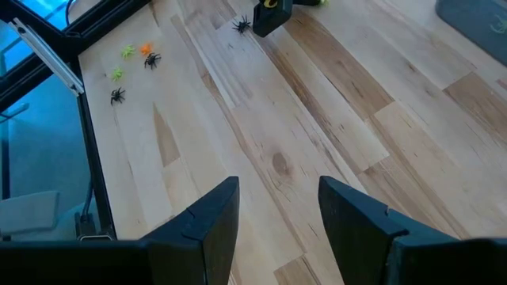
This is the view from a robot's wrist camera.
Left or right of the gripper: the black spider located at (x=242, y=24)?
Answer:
left
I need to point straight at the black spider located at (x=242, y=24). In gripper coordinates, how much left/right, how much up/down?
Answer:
left by 0.038 m, up by 0.088 m
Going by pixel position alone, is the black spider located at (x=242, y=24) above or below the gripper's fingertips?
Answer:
above
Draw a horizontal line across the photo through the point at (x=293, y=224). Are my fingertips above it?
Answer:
yes
